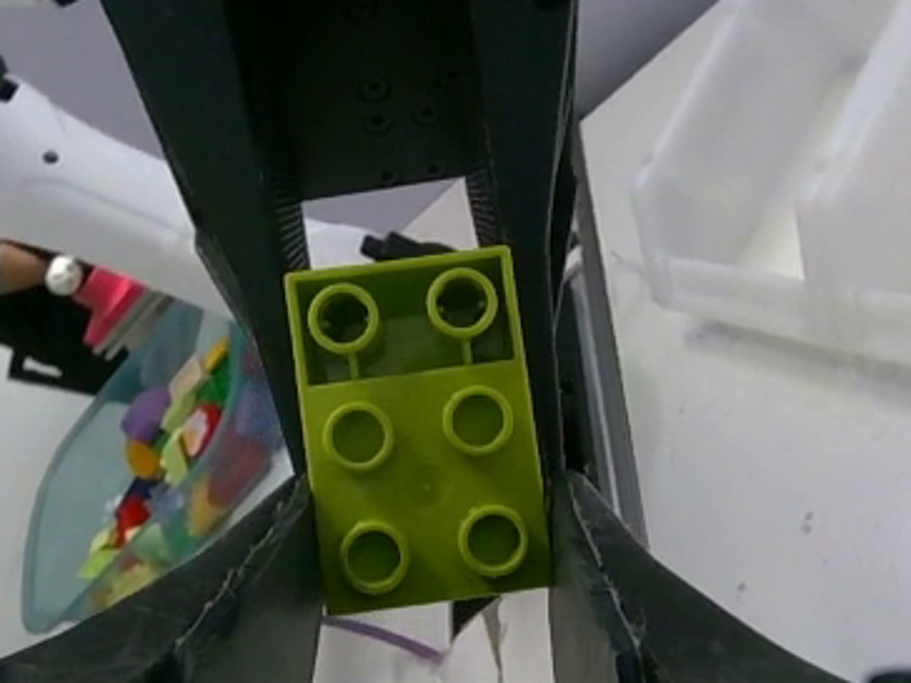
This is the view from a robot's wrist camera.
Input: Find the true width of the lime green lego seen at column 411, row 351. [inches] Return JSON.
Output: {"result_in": 1.2}
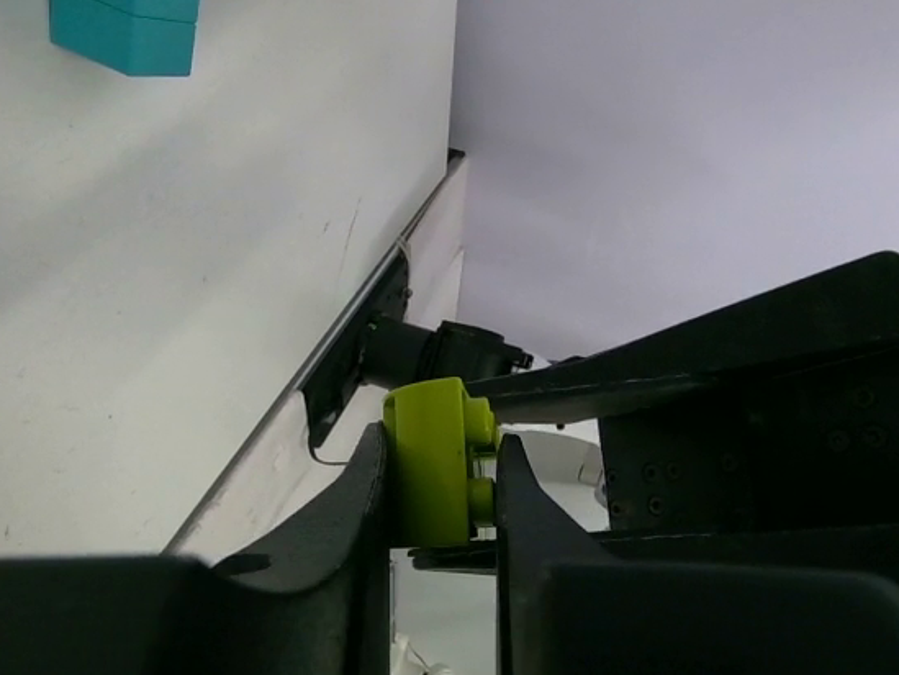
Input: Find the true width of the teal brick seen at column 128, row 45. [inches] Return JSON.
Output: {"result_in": 0.7}
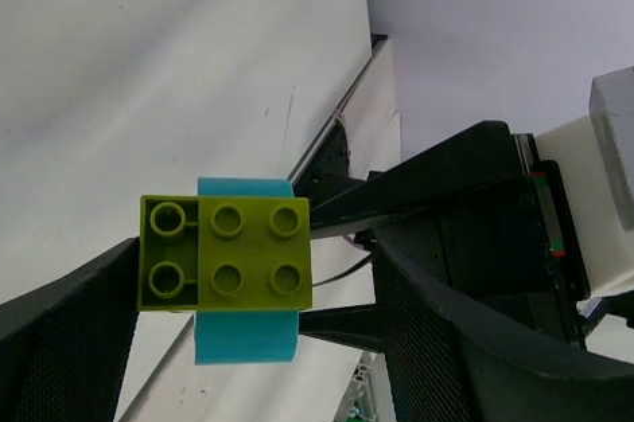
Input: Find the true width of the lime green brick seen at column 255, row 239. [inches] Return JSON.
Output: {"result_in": 1.2}
